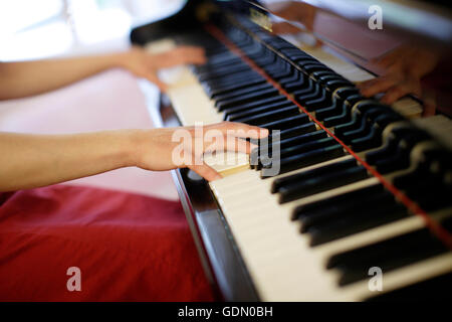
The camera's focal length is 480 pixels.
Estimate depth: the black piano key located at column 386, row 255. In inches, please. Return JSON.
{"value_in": 14.2}
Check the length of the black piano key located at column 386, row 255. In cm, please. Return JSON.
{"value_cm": 8.5}
